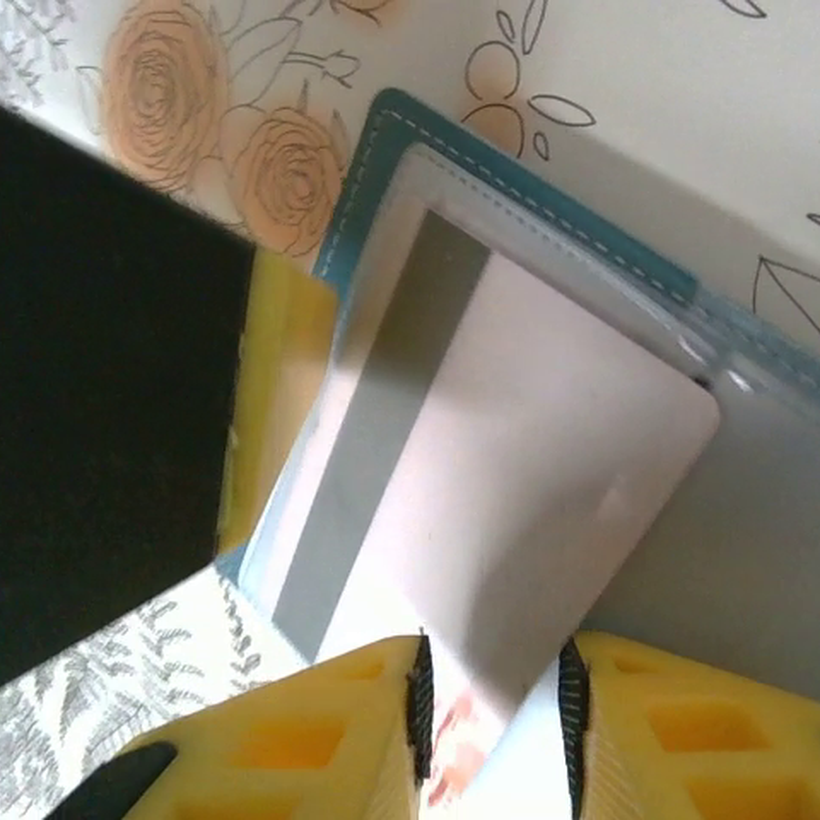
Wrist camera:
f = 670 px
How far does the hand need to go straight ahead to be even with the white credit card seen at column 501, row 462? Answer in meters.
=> around 0.013 meters
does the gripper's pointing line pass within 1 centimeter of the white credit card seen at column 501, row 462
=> no
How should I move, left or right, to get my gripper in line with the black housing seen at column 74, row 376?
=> left
